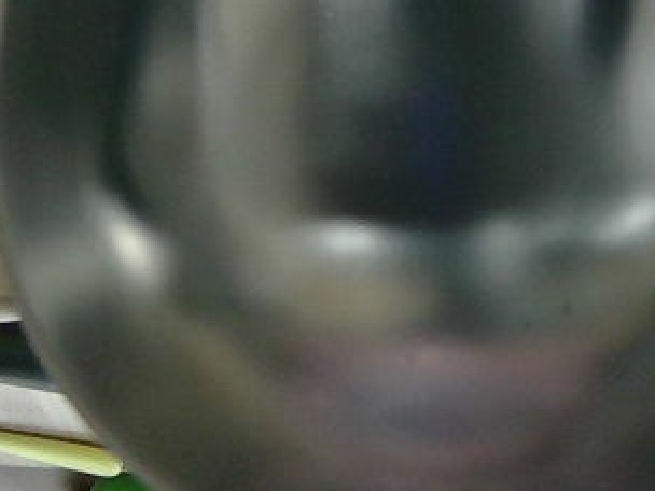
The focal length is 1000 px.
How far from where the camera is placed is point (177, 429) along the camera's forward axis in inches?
3.42

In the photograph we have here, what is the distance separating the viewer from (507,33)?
0.287 feet

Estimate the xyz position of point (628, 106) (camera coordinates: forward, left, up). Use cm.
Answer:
(8.7, -2.6, 1.2)

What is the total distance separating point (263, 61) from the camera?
88mm

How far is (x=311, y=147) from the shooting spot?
0.283ft

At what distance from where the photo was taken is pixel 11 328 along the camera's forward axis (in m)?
0.401

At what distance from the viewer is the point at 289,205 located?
86mm

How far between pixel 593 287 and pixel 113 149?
0.043 m

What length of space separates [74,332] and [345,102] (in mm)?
31

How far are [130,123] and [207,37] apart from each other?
10 millimetres

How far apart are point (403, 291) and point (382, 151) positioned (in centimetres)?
1.2

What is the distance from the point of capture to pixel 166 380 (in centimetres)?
8.7

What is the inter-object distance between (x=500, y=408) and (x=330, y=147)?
26 mm

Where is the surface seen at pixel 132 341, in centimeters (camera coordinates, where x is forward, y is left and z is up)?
(8.7, 1.7, -0.8)

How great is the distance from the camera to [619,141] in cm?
8.7

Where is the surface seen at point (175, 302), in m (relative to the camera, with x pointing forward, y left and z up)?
(0.086, 0.013, -0.005)

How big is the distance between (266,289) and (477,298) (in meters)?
0.018

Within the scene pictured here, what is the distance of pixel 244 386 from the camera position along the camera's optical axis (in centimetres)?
8.5
